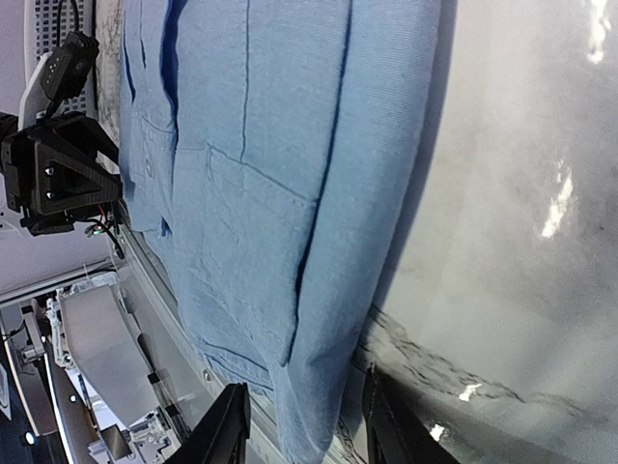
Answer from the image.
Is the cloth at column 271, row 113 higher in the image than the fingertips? Yes.
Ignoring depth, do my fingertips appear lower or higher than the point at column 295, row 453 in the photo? Higher.
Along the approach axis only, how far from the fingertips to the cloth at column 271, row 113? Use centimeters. 2.6 centimeters.
